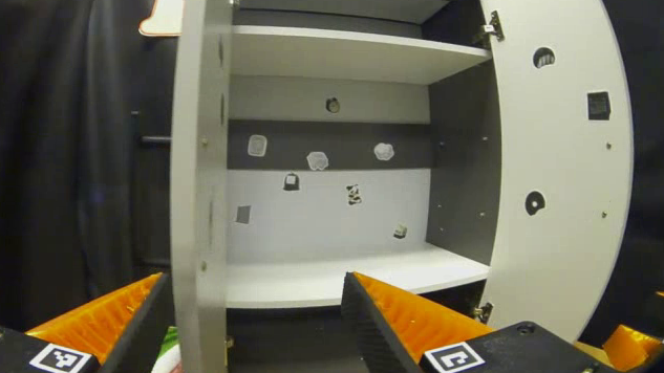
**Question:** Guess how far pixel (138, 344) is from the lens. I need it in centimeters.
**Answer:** Roughly 9.3 cm.

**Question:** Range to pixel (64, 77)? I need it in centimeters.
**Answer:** Somewhere near 59.9 cm.

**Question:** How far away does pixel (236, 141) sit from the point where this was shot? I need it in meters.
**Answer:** Maybe 0.689 m.

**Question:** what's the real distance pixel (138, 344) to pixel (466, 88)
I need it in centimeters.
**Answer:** Somewhere around 67.9 cm.

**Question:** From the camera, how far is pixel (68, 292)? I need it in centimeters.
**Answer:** I'd estimate 66.6 cm.

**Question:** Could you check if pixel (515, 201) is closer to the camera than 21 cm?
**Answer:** No.

